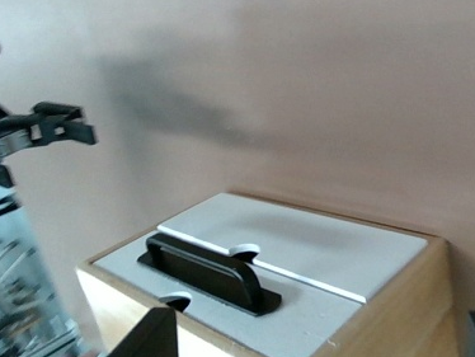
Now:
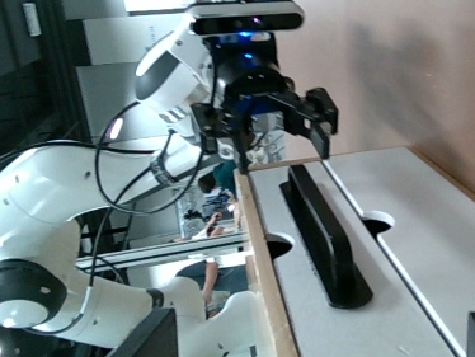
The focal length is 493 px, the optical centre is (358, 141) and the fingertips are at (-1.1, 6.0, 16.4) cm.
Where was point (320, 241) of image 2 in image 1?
[219, 279]
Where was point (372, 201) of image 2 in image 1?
[230, 239]
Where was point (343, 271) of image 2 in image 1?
[254, 288]
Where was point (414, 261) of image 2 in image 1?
[292, 264]
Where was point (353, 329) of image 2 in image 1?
[283, 321]
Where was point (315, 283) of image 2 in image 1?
[232, 310]
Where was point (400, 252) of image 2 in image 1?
[279, 262]
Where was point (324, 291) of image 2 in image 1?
[244, 310]
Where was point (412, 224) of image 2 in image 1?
[272, 242]
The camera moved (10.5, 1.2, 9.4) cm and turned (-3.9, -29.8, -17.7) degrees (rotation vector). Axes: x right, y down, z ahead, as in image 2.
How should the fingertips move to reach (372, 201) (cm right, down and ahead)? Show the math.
In image 1: (230, 239)
Lens distortion: small
Corrected for the turn = (230, 239) rotated by (3.9, 29.8, 17.7) degrees = (470, 201)
Shift in x = 470 - 372 = 98 px
Pixels from centre = 470 - 358 = 112 px
Depth = (focal length · move right - pixels from centre · move ahead) / shift = (493 · 10.5 - 112 · 9.4) / 98 = (5176.5 - 1052.8) / 98 = 4123.7 / 98 = 42.1 cm
Right of the camera = (x - centre x) · depth / focal length = (372 - 358) · 42.1 / 493 = 1.2 cm
Down from the camera = (y - centre y) · depth / focal length = (201 - 141) · 42.1 / 493 = 5.1 cm
From the fingertips = (right, down, depth) - fingertips = (1.2, 5.1, 42.1) - (-1.1, 6.0, 16.4) = (2.3, -0.9, 25.7) cm
Between the fingers? no
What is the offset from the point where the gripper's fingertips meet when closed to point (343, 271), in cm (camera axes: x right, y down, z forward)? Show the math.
In image 1: (254, 288)
Lens distortion: small
Corrected for the turn = (254, 288) rotated by (3.9, 29.8, 17.7) degrees = (477, 255)
Shift in x = 477 - 343 = 134 px
Pixels from centre = 477 - 358 = 119 px
Depth = (focal length · move right - pixels from centre · move ahead) / shift = (493 · 10.5 - 119 · 9.4) / 134 = (5176.5 - 1118.6) / 134 = 4057.9 / 134 = 30.3 cm
Right of the camera = (x - centre x) · depth / focal length = (343 - 358) · 30.3 / 493 = -0.9 cm
Down from the camera = (y - centre y) · depth / focal length = (271 - 141) · 30.3 / 493 = 8.0 cm
From the fingertips = (right, down, depth) - fingertips = (-0.9, 8.0, 30.3) - (-1.1, 6.0, 16.4) = (0.2, 2.0, 13.9) cm
Between the fingers? no
